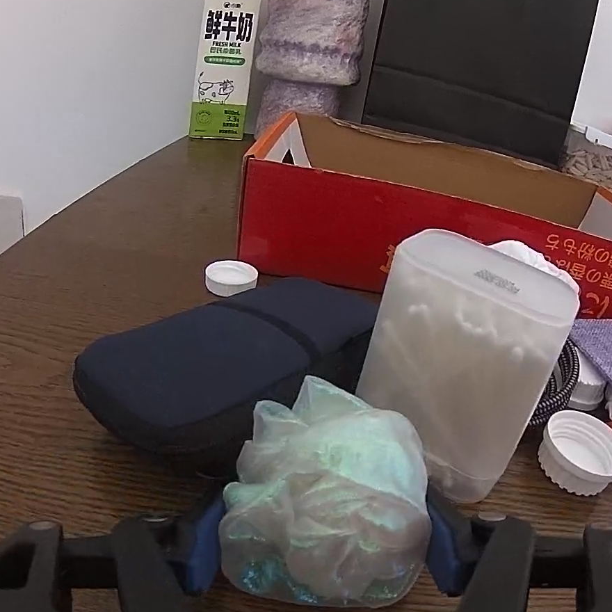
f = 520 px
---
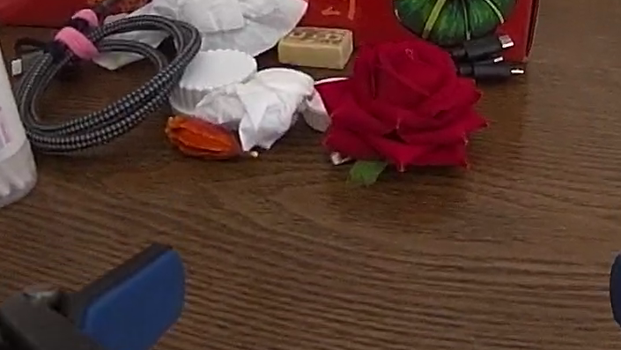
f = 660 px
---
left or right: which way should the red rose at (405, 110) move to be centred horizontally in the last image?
left
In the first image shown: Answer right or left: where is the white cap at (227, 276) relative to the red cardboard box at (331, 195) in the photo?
left
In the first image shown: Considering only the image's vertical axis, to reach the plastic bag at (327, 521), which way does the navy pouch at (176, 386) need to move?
down
